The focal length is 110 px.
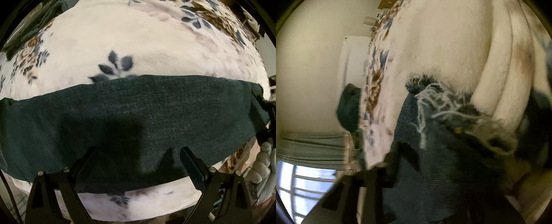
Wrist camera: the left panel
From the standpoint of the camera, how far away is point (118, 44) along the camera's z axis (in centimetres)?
15.7

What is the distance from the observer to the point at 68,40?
14.4 centimetres

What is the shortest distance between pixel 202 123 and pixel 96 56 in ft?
0.683

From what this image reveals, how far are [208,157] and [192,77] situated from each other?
0.456 ft

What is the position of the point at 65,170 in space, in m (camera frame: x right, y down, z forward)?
(-0.062, 0.045, 0.064)

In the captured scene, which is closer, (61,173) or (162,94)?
(61,173)

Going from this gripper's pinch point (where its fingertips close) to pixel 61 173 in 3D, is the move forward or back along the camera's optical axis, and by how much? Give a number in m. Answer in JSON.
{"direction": "back", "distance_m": 0.073}

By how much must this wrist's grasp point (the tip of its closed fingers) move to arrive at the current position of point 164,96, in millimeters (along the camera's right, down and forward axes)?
(36, -63, 11)

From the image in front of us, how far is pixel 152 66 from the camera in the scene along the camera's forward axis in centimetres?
16.0

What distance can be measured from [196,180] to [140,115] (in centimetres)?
10.2

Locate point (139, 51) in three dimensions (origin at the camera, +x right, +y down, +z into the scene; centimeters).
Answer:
(0.1, -11.5, 15.8)

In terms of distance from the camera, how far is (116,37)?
15.6 centimetres

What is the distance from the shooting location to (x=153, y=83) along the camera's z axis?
140mm

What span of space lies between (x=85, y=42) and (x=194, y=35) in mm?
233

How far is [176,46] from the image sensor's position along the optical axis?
0.523ft

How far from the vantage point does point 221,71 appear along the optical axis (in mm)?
163

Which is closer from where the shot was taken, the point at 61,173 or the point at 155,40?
the point at 61,173

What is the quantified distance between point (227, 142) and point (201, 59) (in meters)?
0.174

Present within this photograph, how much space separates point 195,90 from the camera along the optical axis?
5.69 inches

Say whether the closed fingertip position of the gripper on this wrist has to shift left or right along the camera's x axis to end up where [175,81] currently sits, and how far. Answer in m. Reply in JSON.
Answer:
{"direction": "right", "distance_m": 0.054}

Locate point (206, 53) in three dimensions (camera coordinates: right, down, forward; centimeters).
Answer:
(14.3, -13.4, 16.1)

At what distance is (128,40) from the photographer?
0.158 metres

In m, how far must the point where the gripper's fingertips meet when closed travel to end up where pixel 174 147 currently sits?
0.055

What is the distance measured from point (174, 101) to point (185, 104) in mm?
19
